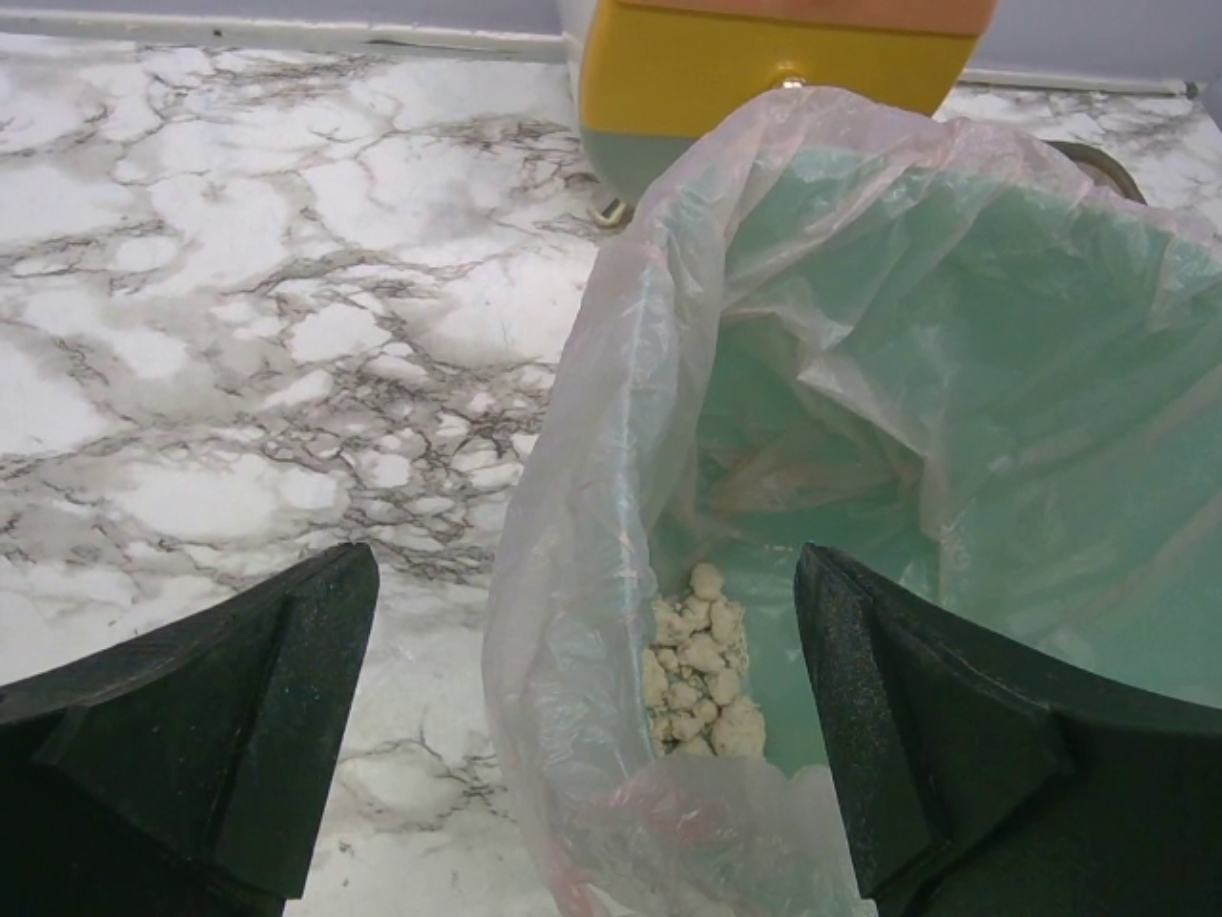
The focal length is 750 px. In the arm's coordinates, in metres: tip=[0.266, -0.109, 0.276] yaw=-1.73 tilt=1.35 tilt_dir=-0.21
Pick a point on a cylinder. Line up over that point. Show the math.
Cylinder: pixel (783, 58)
Where the gripper would land: (575, 579)
Error right in the picture ≈ 0.121 m
Error up in the picture ≈ 0.327 m
Picture right, in the arm's axes = (cos(yaw), sin(yaw)) = (cos(-1.73), sin(-1.73)) = (-0.159, -0.987)
Picture up, in the arm's axes = (-sin(yaw), cos(yaw)) = (0.987, -0.159)
Move = error right * picture right + error up * picture up = 0.121 * (-0.159, -0.987) + 0.327 * (0.987, -0.159) = (0.304, -0.171) m
Target = tip + move = (0.266, -0.109) + (0.304, -0.171) = (0.570, -0.280) m
Distance to move = sqrt(0.304^2 + (-0.171)^2) = 0.349 m
Already lined up (within 0.02 m)? 0.349 >= 0.02, so no
